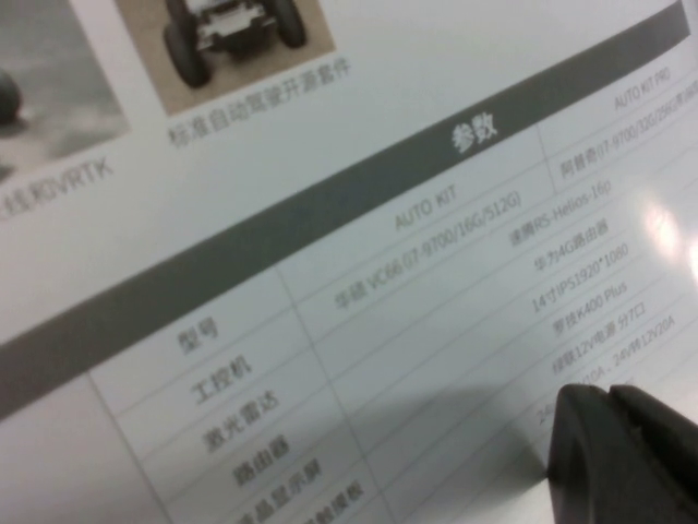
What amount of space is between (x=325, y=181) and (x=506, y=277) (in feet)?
0.138

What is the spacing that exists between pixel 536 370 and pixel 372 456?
0.129ft

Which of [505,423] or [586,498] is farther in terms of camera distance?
[505,423]

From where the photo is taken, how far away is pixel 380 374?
0.372 feet

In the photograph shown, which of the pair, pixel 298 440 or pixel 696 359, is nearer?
pixel 298 440

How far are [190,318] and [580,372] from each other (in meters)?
0.082

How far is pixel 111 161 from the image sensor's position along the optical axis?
9.4 centimetres

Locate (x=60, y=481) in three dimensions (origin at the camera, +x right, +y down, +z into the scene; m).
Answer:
(-0.039, 0.029, 0.090)

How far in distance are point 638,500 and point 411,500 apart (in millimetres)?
48

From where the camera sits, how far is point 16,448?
0.287 ft

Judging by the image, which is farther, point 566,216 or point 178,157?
point 566,216

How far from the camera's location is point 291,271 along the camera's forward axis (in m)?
0.106

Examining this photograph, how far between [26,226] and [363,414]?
0.059 metres

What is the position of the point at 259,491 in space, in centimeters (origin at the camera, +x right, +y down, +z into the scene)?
(-1.3, 3.4, 10.3)

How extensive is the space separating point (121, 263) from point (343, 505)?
5.3 cm

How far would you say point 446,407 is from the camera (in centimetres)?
12.0

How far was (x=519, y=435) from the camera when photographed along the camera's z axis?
12.8 cm

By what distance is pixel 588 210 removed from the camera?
5.44 inches

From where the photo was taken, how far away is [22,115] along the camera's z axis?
0.089m

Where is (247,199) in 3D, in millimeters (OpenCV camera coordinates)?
(-15, -11, 103)

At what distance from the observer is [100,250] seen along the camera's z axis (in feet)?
0.305
